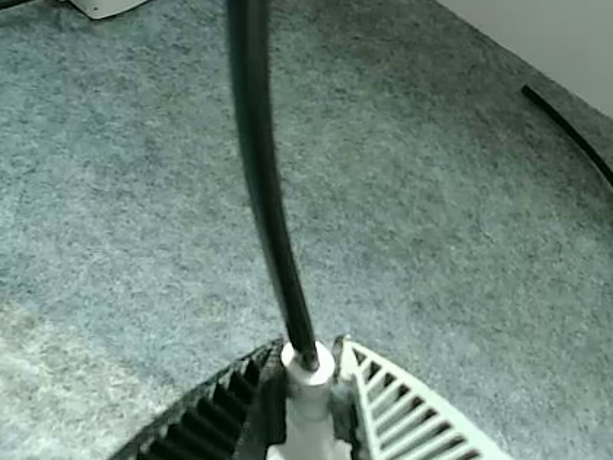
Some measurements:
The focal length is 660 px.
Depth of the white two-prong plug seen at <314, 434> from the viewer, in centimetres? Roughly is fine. 13 centimetres.
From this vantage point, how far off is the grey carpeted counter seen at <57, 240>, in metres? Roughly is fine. 0.20 metres.
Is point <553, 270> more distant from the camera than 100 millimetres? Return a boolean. True
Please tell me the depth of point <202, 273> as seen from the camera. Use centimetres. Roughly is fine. 21 centimetres.
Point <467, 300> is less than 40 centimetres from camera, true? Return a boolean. True
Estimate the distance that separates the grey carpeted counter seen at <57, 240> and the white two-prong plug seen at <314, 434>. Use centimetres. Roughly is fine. 11 centimetres.
